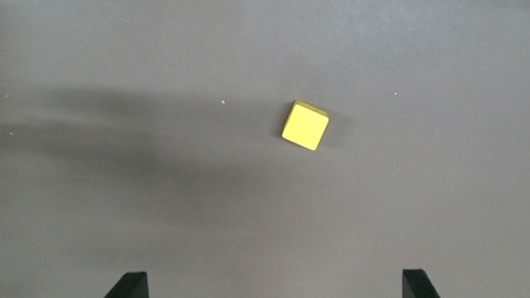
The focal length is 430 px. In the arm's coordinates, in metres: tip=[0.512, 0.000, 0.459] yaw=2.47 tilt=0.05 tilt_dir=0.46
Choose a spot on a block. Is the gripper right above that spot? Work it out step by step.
Block: at (306, 126)
Going straight down, the gripper lands at: (299, 118)
Error right in the picture: about 0.010 m
Error up in the picture: about -0.011 m
Picture right, in the arm's axes = (cos(yaw), sin(yaw)) = (cos(2.47), sin(2.47)) = (-0.783, 0.622)
Picture up, in the arm's axes = (-sin(yaw), cos(yaw)) = (-0.622, -0.783)
Move = error right * picture right + error up * picture up = 0.010 * (-0.783, 0.622) + (-0.011) * (-0.622, -0.783) = (-0.001, 0.015) m
Target = tip + move = (0.512, 0.000) + (-0.001, 0.015) = (0.511, 0.015) m
Distance to move = sqrt((-0.001)^2 + 0.015^2) = 0.015 m
Lined up (within 0.02 m)? 0.015 < 0.02, so yes
